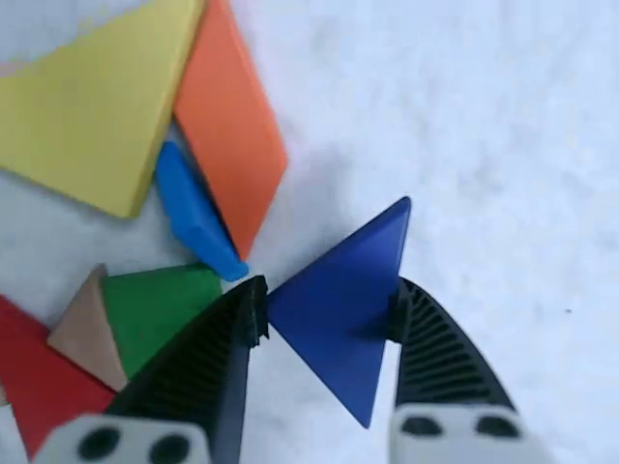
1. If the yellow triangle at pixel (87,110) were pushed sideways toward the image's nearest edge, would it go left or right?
left
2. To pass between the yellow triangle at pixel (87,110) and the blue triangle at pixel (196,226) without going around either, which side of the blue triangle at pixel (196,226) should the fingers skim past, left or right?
left
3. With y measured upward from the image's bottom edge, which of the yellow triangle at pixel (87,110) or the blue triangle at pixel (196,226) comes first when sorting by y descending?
the yellow triangle
